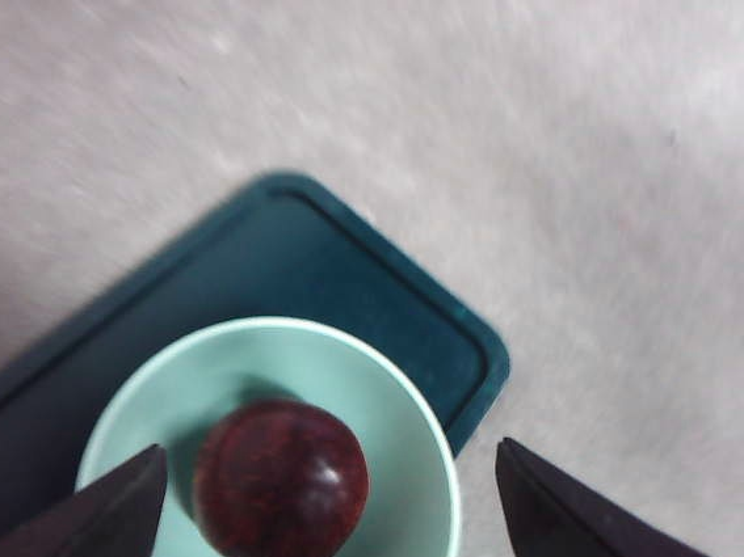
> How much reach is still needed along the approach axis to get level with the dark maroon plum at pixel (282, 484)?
Looks like 56 mm.
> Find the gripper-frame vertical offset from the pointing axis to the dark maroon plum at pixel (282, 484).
Go 47 mm down.
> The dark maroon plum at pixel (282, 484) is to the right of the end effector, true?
no
